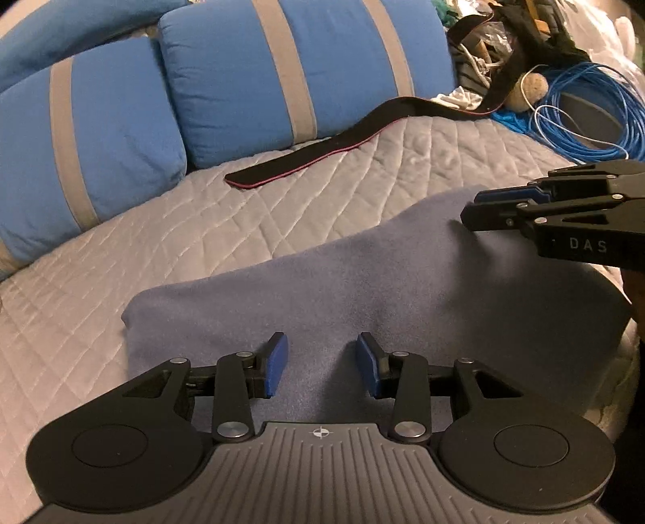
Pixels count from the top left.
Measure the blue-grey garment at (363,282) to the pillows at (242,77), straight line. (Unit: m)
about 0.421 m
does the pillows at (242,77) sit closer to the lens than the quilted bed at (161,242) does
no
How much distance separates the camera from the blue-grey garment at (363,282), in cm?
about 16.7 cm
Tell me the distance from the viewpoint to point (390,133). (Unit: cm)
about 44.4 cm
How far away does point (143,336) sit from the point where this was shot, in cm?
about 17.0 cm
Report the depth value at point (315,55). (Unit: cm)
about 41.9 cm
